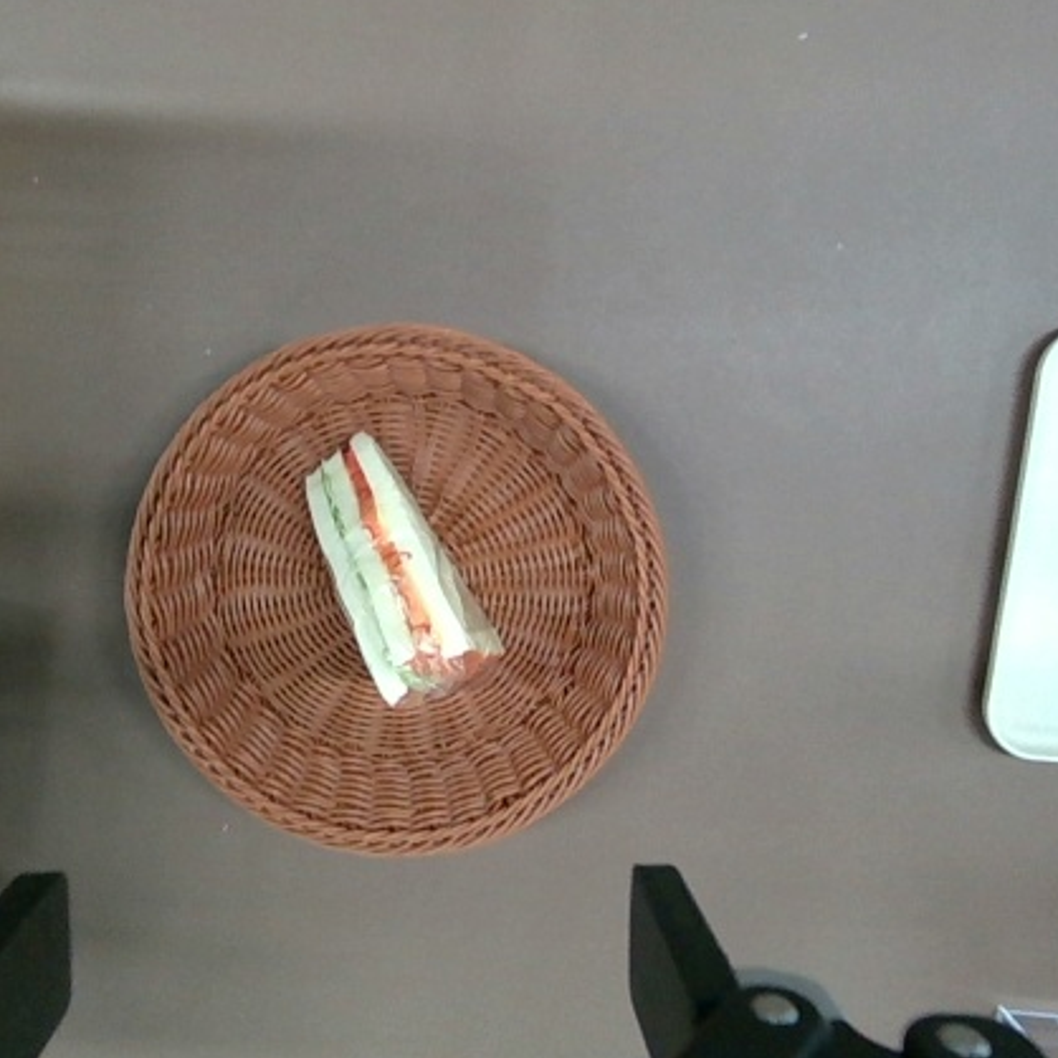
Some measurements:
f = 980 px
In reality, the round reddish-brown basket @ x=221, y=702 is twenty-nine centimetres wide.
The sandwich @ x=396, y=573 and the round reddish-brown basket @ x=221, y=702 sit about sixteen centimetres from each other.
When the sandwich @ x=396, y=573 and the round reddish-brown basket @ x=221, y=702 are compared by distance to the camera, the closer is the sandwich.
